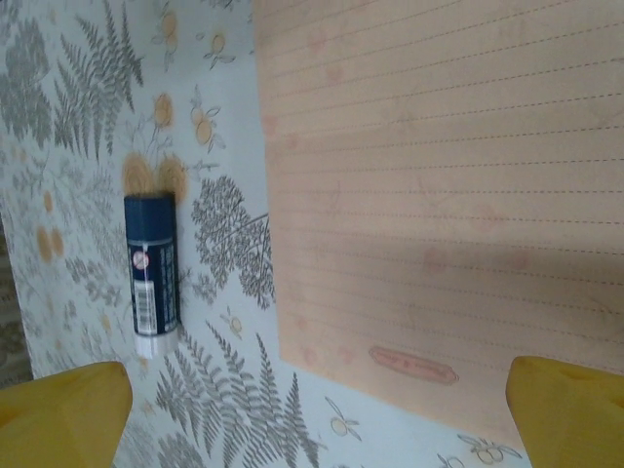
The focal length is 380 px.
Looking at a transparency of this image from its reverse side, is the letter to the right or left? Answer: left
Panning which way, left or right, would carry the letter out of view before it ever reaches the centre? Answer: left
